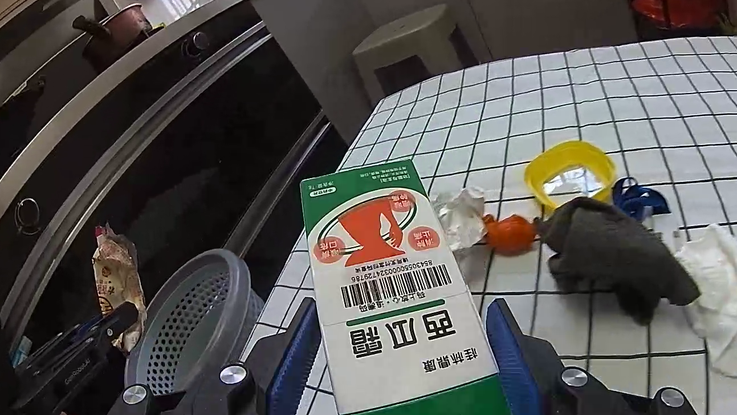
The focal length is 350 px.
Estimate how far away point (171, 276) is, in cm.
51.3
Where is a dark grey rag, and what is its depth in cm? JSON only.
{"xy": [618, 253], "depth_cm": 15.0}
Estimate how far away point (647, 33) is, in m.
0.704
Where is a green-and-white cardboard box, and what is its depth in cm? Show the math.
Position in the image: (401, 311)
Edge pixels: (323, 345), (472, 302)
Size in the image = sqrt((472 - 323)**2 + (345 - 302)**2) = 155 px
Real size ~ 4.9 cm
Distance = focal length * real size / size in the image = 350 * 4.9 / 155 = 11.1 cm
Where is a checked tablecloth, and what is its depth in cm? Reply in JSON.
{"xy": [685, 111], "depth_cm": 25.4}
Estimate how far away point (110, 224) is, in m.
0.416
